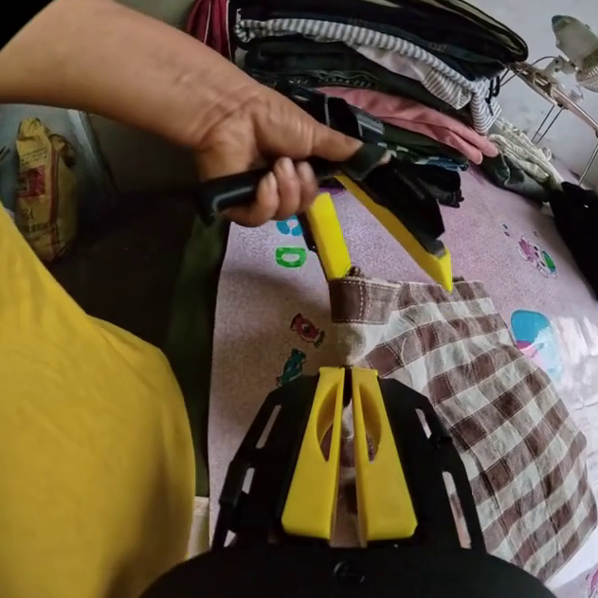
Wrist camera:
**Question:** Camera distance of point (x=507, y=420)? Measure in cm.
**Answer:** 19.4 cm

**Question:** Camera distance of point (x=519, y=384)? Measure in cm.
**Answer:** 22.0 cm

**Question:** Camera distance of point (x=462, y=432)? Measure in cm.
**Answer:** 18.4 cm

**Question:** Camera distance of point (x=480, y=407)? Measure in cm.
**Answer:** 20.2 cm

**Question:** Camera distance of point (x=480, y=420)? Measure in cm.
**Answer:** 19.3 cm

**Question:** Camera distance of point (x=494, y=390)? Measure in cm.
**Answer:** 21.6 cm

